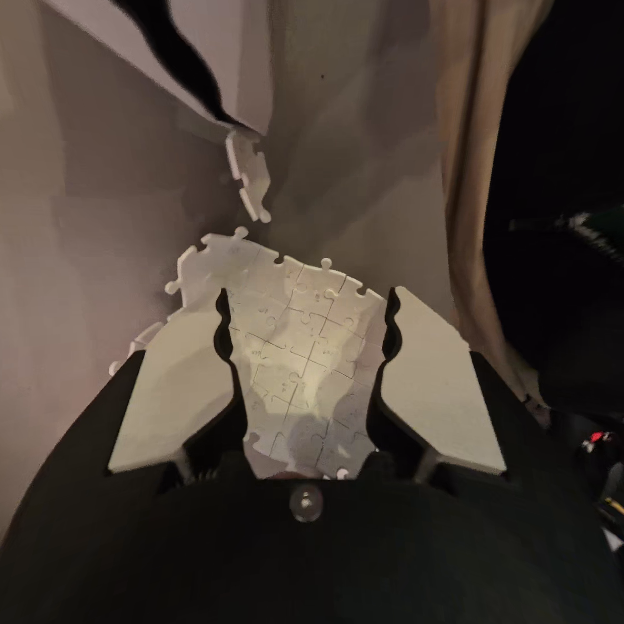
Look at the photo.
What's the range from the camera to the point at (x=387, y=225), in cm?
17.2
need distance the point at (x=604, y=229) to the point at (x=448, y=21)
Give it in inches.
5.7
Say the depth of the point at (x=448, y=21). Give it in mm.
159
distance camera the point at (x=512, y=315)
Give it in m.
0.230
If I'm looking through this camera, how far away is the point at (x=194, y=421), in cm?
6.6
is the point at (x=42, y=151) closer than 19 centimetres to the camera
yes
